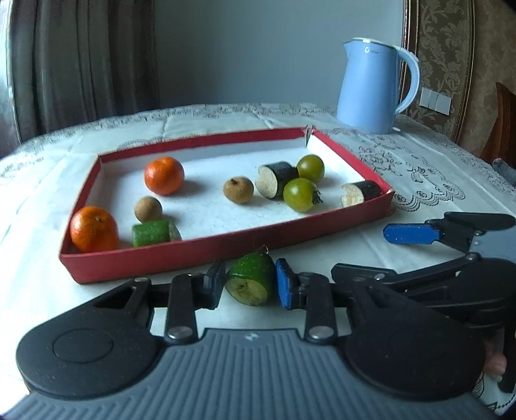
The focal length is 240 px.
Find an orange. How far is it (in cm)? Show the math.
Location: (163, 175)
Opposite edges: (164, 156), (164, 195)
Apparent size = 195 - 156 = 39 px
Physical size ≈ 4.2 cm
Distance from the camera = focal length · physical size / apparent size = 240 · 4.2 / 39 = 25.8 cm
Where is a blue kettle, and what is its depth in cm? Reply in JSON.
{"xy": [368, 107], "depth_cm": 48.7}
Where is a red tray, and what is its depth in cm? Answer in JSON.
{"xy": [251, 149], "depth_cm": 34.4}
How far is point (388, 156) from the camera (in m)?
0.380
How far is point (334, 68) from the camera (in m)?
1.002
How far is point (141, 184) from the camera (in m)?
0.270
